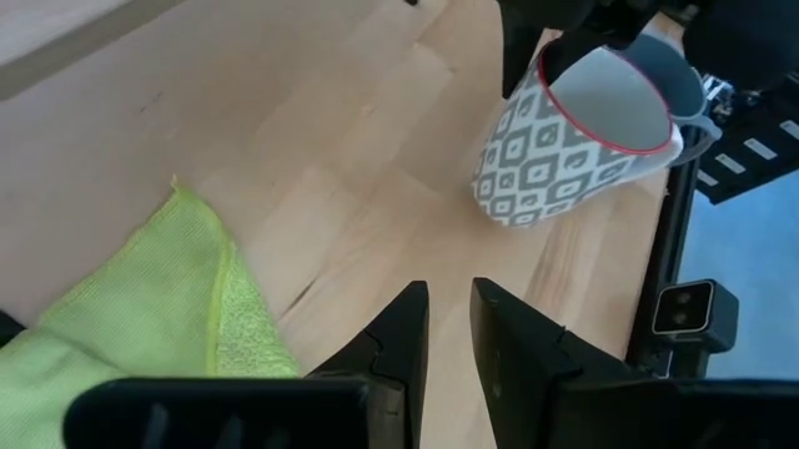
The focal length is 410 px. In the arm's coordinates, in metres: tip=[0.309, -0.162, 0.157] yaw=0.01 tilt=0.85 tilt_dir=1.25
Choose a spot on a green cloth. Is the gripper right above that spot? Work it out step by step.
Green cloth: at (162, 317)
Going straight down, the gripper lands at: (330, 364)
Gap right in the image ≈ -0.097 m
Gap up in the image ≈ 0.022 m
Image right, in the arm's axes = (cos(yaw), sin(yaw)) = (cos(0.01), sin(0.01)) = (1.000, 0.010)
Image up, in the arm's axes = (-sin(yaw), cos(yaw)) = (-0.010, 1.000)
Move = gap right × image right + gap up × image up = -0.097 × (1.000, 0.010) + 0.022 × (-0.010, 1.000) = (-0.097, 0.021) m
Goal = tip + move = (0.309, -0.162) + (-0.097, 0.021) = (0.212, -0.141) m
Distance to move = √((-0.097)² + 0.021²) = 0.099 m
Lined up (within 0.02 m)? 0.099 ≥ 0.02, so no
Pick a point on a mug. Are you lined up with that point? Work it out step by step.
Mug: at (583, 136)
Going straight down, the gripper lands at: (330, 364)
Gap right in the image ≈ 0.098 m
Gap up in the image ≈ 0.102 m
Image right, in the arm's axes = (cos(yaw), sin(yaw)) = (cos(0.01), sin(0.01)) = (1.000, 0.010)
Image up, in the arm's axes = (-sin(yaw), cos(yaw)) = (-0.010, 1.000)
Move = gap right × image right + gap up × image up = 0.098 × (1.000, 0.010) + 0.102 × (-0.010, 1.000) = (0.097, 0.103) m
Goal = tip + move = (0.309, -0.162) + (0.097, 0.103) = (0.406, -0.059) m
Distance to move = √(0.097² + 0.103²) = 0.141 m
Lined up (within 0.02 m)? 0.141 ≥ 0.02, so no
